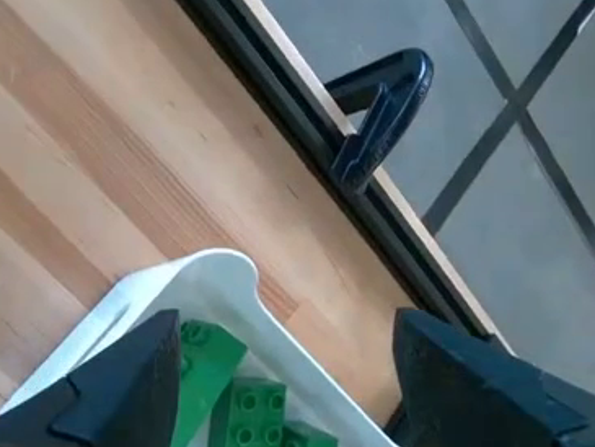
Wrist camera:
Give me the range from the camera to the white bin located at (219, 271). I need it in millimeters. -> 203 mm
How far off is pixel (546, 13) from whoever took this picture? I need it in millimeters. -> 2071 mm
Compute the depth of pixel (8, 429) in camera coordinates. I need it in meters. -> 0.056 m
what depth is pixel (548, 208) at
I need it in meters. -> 1.998 m
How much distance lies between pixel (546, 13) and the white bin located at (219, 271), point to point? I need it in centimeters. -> 223.6 cm
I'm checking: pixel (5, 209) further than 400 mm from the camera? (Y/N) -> N
